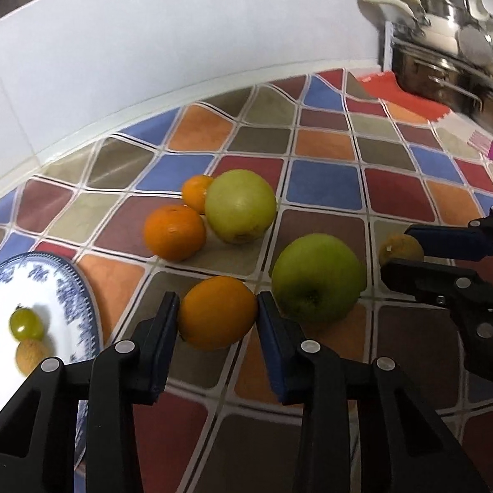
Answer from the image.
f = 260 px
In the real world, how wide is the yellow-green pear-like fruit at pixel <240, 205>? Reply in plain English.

roughly 4.8 centimetres

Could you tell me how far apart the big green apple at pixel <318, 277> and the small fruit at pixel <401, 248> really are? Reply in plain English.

Approximately 5.2 centimetres.

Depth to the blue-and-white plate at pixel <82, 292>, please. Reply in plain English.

The depth is 15.9 centimetres.

